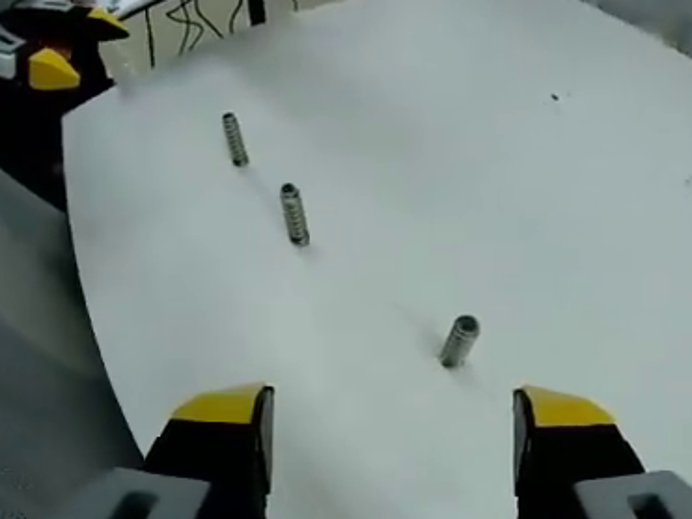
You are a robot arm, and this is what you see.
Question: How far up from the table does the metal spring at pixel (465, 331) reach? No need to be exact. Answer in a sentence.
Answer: As it sits, the metal spring at pixel (465, 331) is 57 millimetres tall.

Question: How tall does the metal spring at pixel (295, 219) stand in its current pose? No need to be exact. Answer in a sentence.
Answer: The metal spring at pixel (295, 219) stands 55 millimetres high.

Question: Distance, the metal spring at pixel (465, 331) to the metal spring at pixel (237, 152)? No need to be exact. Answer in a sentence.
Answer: The metal spring at pixel (465, 331) and the metal spring at pixel (237, 152) sit about 281 millimetres from each other.

